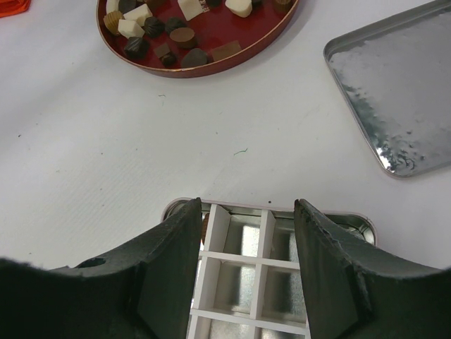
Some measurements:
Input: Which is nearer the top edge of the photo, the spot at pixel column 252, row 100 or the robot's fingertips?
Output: The spot at pixel column 252, row 100.
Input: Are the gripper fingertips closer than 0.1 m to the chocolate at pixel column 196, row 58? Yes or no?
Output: No.
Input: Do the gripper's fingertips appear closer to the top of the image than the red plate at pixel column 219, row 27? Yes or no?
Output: No.
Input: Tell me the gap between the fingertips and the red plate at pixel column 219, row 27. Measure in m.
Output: 0.332
